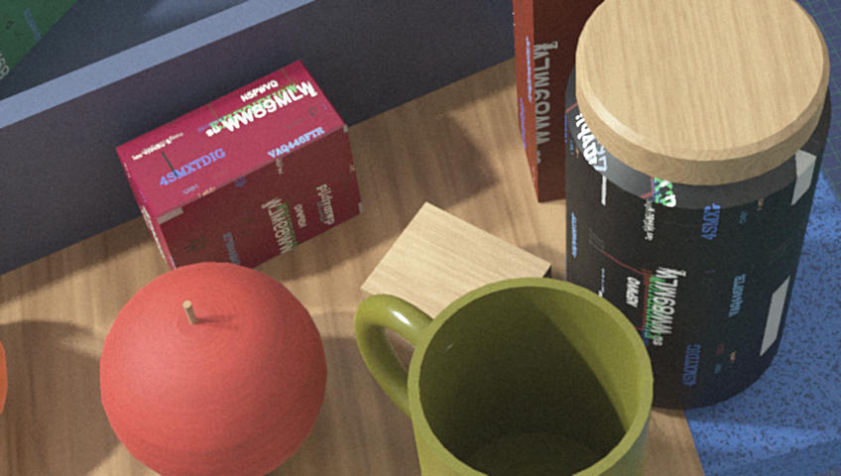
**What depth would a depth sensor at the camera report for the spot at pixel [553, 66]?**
Roughly 51.2 cm from the viewpoint.

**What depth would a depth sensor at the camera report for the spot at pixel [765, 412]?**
Roughly 52.2 cm from the viewpoint.

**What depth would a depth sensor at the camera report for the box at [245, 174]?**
Roughly 52.6 cm from the viewpoint.

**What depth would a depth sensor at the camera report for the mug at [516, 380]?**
Roughly 48.9 cm from the viewpoint.

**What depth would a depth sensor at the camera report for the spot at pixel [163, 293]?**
Roughly 49.0 cm from the viewpoint.

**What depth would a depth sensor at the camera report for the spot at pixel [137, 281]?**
Roughly 57.0 cm from the viewpoint.

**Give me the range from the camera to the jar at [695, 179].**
That's 41.5 cm.

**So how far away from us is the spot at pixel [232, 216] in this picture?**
The depth is 54.0 cm.

